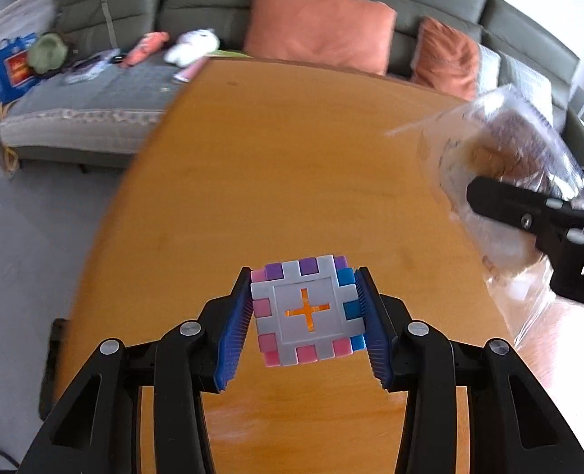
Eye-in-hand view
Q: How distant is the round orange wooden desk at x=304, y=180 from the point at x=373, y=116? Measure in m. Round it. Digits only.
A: 0.15
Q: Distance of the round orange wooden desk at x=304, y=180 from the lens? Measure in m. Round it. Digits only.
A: 0.26
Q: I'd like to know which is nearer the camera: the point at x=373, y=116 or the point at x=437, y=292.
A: point at x=437, y=292
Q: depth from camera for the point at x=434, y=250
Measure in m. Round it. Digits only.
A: 0.23
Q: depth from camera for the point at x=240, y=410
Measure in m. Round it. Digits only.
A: 0.16
